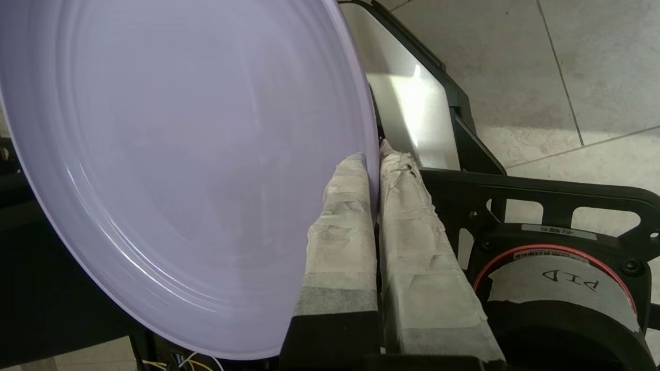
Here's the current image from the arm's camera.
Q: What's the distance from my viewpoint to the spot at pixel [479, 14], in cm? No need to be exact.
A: 62cm
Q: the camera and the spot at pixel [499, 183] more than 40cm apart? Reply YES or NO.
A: NO
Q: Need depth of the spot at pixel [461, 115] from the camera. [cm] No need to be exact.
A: 48cm
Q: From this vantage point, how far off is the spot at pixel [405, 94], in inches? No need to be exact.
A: 18in
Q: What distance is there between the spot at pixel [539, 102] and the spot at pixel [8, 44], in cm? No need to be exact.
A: 66cm
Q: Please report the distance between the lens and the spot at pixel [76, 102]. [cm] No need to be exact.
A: 20cm
